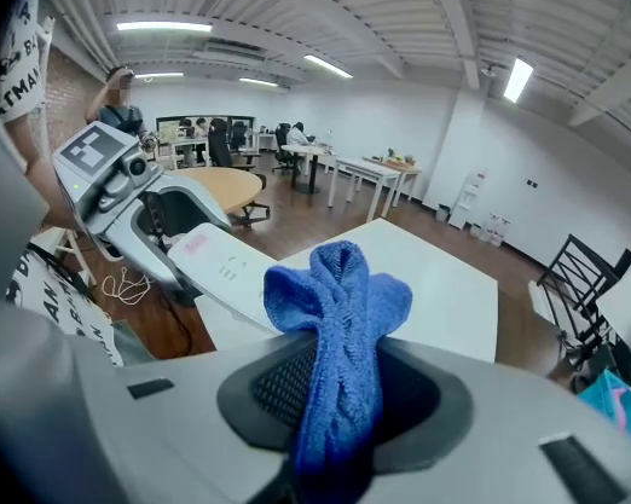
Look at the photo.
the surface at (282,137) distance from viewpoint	375cm
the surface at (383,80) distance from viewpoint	290cm
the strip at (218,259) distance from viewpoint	15cm
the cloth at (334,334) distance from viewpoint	9cm
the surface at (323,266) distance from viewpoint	11cm
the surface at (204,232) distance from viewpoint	17cm
